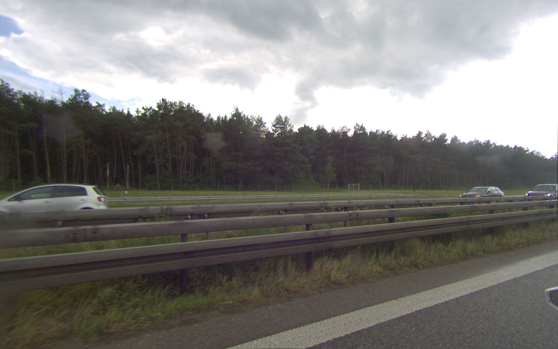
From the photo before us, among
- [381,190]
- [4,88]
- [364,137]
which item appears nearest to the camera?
[4,88]

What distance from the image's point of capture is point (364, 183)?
2571 inches

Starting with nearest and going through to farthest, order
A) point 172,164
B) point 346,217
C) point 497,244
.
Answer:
point 346,217
point 497,244
point 172,164

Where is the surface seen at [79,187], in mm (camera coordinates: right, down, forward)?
(-7705, 407, 10945)

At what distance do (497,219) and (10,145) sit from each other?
11.8m

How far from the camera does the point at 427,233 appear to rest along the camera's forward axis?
6579mm

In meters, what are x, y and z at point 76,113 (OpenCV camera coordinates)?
(-26.60, -7.86, 37.25)

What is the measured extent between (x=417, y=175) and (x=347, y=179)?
951 inches

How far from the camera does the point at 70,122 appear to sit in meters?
41.5

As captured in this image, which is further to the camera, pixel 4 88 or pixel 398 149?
pixel 398 149

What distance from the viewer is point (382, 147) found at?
2631 inches

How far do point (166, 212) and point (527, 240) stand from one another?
8.23 m

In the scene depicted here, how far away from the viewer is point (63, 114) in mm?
37069

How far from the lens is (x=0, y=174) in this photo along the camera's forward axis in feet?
20.3

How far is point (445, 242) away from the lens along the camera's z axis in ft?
19.2

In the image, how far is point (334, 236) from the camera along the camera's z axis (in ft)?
15.1

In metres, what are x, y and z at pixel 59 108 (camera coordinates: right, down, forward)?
(-30.81, -9.14, 39.82)

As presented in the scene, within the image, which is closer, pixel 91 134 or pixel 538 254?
pixel 538 254

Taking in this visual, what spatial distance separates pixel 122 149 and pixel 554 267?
58.6m

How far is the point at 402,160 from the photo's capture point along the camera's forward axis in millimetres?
71452

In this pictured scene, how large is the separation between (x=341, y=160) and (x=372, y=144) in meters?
8.23

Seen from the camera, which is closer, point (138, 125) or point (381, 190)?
point (138, 125)

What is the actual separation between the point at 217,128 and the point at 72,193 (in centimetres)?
3998
